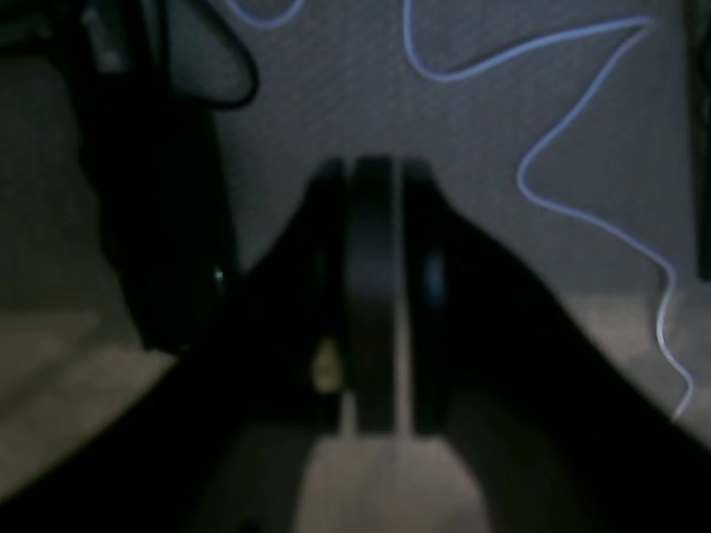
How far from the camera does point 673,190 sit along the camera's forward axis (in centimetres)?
67.5

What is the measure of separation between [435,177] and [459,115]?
65mm

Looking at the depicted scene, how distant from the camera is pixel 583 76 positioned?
0.609m

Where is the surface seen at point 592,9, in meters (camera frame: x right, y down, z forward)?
(0.215, -0.233, 0.579)

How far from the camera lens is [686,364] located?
799 millimetres

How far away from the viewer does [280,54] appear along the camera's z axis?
58.5 cm

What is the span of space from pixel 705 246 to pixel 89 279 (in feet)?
2.228

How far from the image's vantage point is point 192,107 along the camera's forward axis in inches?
23.11

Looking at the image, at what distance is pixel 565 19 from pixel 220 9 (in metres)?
0.306

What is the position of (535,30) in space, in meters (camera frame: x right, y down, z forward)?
(0.164, -0.215, 0.586)

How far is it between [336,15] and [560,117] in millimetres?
236

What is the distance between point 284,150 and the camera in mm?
630

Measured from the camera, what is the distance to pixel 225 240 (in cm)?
65.1

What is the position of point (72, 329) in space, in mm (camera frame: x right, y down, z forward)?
(-321, 71, 767)

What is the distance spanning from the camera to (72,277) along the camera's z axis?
2.410 ft

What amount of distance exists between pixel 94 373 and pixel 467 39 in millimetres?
572

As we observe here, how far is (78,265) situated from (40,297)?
6.2 cm

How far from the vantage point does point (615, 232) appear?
0.697 metres
